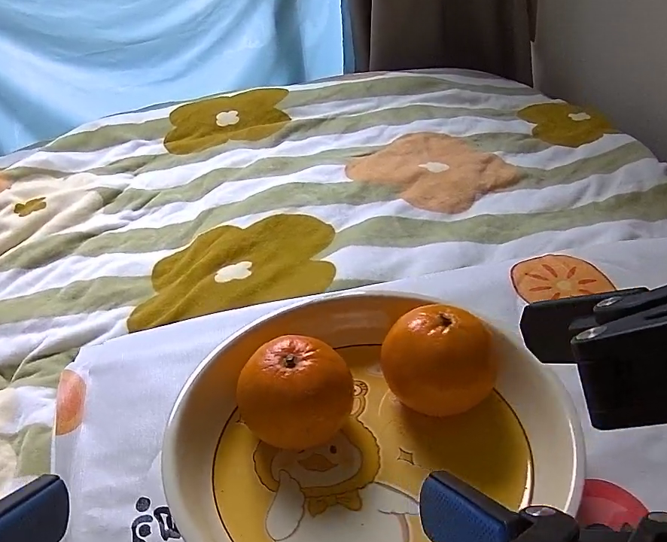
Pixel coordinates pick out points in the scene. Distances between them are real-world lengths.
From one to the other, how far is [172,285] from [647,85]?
1.132 m

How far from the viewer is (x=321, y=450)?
0.900ft

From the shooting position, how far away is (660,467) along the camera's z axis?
0.850 feet

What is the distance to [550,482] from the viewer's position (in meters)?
0.235

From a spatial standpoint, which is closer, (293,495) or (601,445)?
(293,495)

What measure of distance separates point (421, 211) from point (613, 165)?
401 mm

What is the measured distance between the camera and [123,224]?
869 millimetres

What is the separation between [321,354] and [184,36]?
140.0 cm

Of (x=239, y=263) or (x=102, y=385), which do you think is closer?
(x=102, y=385)

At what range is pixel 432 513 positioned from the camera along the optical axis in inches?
4.97

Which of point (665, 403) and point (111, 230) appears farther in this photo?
point (111, 230)

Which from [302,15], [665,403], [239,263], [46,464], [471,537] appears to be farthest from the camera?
[302,15]

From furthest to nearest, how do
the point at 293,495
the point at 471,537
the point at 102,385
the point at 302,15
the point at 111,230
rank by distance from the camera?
1. the point at 302,15
2. the point at 111,230
3. the point at 102,385
4. the point at 293,495
5. the point at 471,537

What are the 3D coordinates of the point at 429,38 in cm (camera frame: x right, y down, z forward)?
(28.4, -65.4, 147.0)

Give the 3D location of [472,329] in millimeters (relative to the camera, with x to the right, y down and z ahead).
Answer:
(71, 28, 280)

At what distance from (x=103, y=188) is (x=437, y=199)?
58.2cm

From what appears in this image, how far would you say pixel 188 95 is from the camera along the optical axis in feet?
4.917

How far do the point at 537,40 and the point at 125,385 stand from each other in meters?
1.538

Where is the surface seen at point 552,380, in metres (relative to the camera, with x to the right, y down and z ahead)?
(0.114, 0.052, 0.269)

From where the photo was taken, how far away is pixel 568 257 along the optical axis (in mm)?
419

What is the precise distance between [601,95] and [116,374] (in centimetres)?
136.7

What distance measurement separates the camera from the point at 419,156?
97.5 centimetres

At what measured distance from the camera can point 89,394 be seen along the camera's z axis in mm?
316
